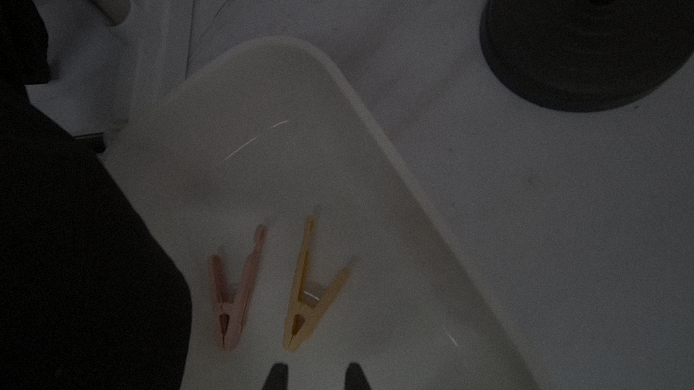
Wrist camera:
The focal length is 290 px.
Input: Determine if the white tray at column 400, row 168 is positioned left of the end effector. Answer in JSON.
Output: {"result": false}
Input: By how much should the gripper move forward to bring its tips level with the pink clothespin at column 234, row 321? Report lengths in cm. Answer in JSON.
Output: {"result_cm": 7.9}
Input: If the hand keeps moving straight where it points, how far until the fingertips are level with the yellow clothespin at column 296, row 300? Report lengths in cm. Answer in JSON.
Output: {"result_cm": 7.9}
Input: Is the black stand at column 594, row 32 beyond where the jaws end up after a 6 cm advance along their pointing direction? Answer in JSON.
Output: {"result": true}
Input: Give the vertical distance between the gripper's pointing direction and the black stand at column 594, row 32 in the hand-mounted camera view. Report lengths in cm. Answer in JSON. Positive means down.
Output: {"down_cm": -10.1}
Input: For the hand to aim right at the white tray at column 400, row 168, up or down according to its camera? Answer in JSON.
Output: {"result": "up"}
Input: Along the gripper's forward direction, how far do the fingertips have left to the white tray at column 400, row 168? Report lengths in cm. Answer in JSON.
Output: {"result_cm": 6.2}
